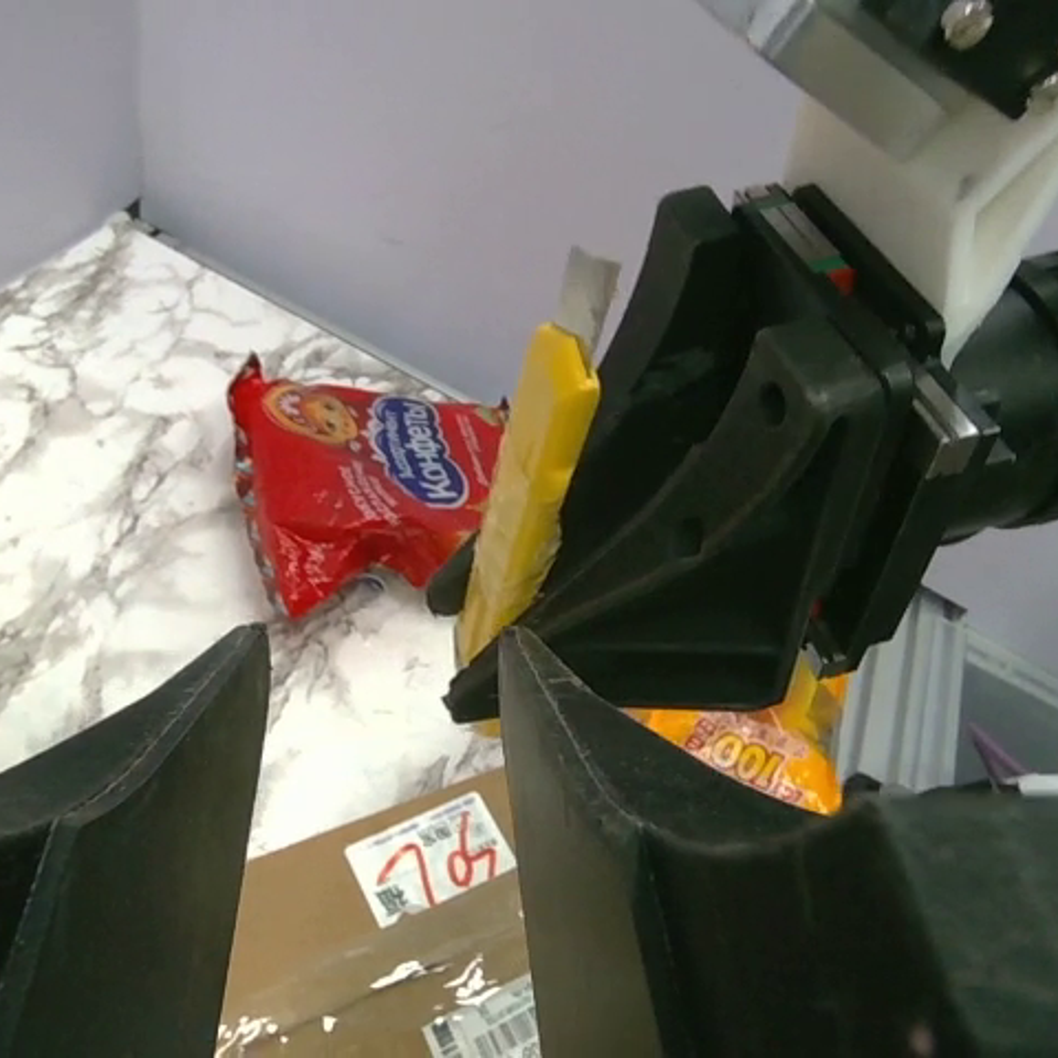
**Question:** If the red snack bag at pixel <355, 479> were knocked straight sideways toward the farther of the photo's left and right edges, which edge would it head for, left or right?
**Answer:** right

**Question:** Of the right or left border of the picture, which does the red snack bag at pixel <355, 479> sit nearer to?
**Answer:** left

